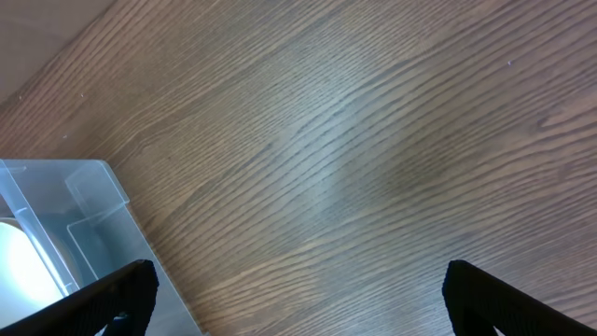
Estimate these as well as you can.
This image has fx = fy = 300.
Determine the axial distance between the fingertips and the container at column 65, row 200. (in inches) The container at column 65, row 200 is 9.1 in ahead.
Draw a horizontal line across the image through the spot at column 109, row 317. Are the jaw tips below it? No.
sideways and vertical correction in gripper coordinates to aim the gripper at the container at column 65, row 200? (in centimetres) The gripper should go 27.2 cm to the left and 11.1 cm down.
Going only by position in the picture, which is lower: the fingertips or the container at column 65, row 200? In the picture, the fingertips appear lower than the container at column 65, row 200.
